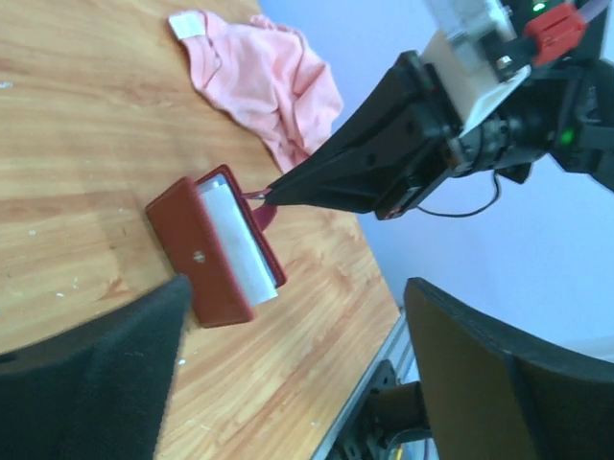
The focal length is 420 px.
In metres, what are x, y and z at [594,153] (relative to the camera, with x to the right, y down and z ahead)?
(0.189, -0.050, 0.272)

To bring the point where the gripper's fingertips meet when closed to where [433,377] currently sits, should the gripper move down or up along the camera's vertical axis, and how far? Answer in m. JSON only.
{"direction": "down", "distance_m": 0.020}

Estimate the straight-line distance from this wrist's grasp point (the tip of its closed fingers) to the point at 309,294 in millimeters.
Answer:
342

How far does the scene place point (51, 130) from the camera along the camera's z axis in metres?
0.279

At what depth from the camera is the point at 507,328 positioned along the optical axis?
0.318 ft

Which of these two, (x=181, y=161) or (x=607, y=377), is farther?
(x=181, y=161)

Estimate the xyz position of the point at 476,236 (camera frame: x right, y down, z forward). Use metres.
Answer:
(0.288, 0.011, 0.708)

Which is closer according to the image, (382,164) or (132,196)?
(382,164)

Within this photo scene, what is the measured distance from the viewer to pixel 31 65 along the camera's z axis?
286 mm

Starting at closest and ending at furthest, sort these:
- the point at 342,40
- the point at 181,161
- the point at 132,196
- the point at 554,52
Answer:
the point at 554,52
the point at 132,196
the point at 181,161
the point at 342,40

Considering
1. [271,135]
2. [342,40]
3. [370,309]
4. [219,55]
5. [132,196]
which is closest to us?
[132,196]

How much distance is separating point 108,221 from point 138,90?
14.6cm

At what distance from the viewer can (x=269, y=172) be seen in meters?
0.522

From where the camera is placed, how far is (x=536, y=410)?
0.064m

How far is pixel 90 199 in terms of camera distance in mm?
284

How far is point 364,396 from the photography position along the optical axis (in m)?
0.492

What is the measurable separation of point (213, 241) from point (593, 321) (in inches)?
25.75

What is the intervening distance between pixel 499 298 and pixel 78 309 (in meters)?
0.664

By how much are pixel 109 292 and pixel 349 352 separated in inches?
12.79

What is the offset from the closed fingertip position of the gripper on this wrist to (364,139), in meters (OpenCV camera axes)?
(0.039, -0.077, 0.115)

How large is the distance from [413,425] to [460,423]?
40.4 centimetres

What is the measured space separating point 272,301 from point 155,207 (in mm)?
164

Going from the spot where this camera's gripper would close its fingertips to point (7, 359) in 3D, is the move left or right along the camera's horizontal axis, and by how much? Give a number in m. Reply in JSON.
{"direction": "left", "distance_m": 0.052}

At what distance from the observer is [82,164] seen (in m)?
0.291

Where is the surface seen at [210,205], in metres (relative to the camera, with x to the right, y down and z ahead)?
(-0.069, -0.017, 0.297)

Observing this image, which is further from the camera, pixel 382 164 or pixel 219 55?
pixel 219 55

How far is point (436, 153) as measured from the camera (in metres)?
0.254
